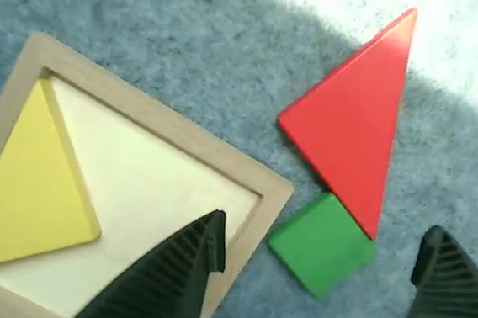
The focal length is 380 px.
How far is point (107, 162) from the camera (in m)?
0.163
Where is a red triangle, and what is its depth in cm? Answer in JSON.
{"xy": [353, 116], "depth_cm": 15.4}
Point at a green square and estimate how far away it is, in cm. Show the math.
Location: (322, 244)
Edges: (290, 272), (353, 220)
Size in pixels = √((353 − 290)² + (272 − 220)²) = 82 px
Real size ≈ 3.6 cm
Distance = focal length × real size / size in pixels = 380 × 3.6 / 82 = 16.7 cm
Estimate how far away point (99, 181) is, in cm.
16.5
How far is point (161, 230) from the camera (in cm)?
17.1
